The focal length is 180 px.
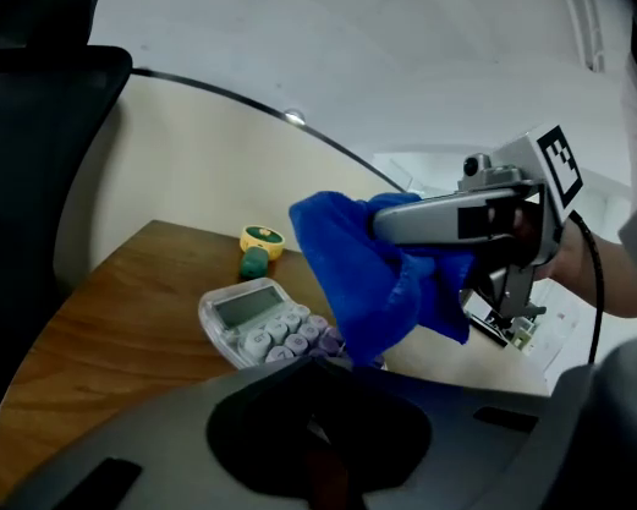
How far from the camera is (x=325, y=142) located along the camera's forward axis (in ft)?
1.239

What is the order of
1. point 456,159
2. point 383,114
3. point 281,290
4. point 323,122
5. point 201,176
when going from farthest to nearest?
point 323,122, point 383,114, point 456,159, point 201,176, point 281,290

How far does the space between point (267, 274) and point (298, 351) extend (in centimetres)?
16.8

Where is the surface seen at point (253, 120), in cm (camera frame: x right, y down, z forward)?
(-12.0, -25.9, 29.9)

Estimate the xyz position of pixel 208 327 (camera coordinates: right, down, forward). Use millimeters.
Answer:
(-83, 54, 120)

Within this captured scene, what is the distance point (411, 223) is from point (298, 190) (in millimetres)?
327

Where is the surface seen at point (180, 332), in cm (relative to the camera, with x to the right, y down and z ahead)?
(-11.1, 6.1, 11.9)

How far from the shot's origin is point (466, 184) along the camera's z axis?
142 millimetres

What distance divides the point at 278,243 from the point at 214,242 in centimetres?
11.5

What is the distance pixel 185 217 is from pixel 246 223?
0.124m

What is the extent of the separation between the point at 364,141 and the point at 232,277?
3.890 m

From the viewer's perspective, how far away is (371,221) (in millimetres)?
122

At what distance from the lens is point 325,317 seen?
0.232 m

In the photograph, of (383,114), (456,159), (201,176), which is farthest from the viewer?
(383,114)

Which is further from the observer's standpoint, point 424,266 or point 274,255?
point 274,255

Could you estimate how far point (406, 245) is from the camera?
0.113 metres

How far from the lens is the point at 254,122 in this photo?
30.2 centimetres

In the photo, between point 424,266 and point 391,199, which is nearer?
point 424,266

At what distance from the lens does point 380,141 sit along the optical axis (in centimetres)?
295.9

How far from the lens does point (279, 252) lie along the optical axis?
0.328m

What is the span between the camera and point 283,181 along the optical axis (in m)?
0.372

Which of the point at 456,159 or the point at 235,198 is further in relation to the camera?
the point at 456,159

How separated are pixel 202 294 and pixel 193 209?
22.7cm
